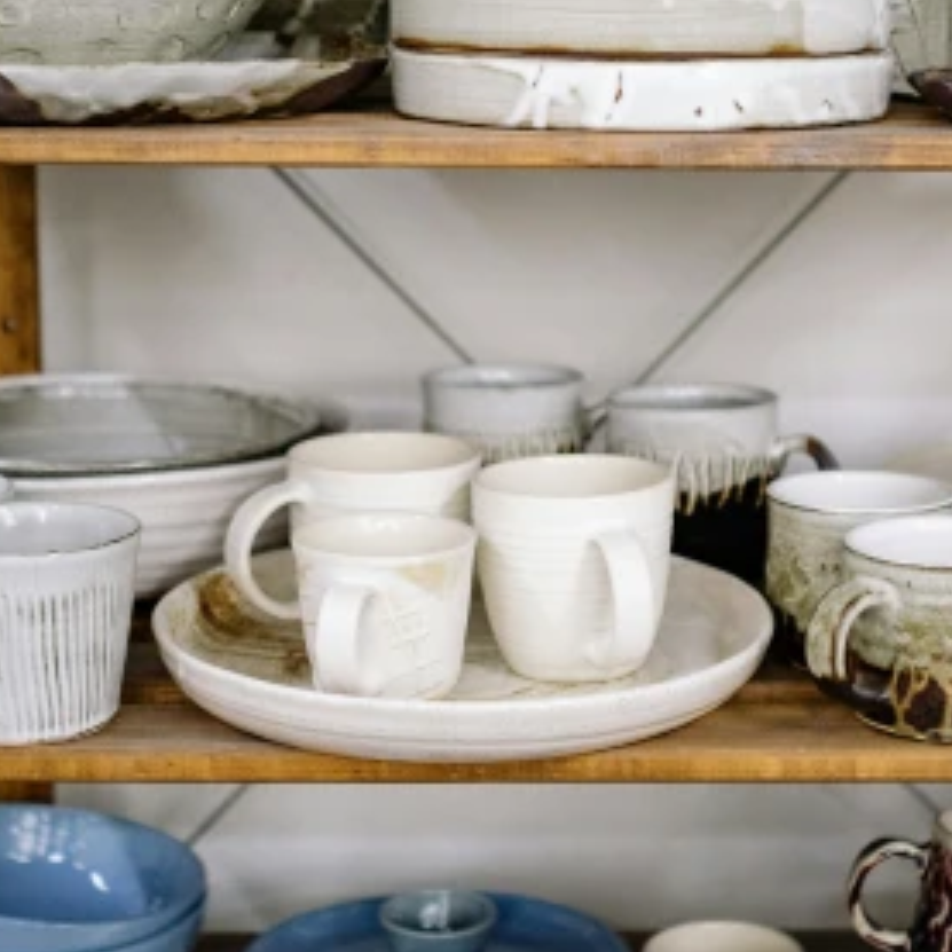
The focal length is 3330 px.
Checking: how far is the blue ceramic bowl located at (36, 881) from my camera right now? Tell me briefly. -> Maybe 5.3 feet.
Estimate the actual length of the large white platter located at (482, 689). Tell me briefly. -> Roughly 0.8 feet at its longest.
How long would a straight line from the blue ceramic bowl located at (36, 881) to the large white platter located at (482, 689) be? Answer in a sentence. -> I get 1.2 feet.
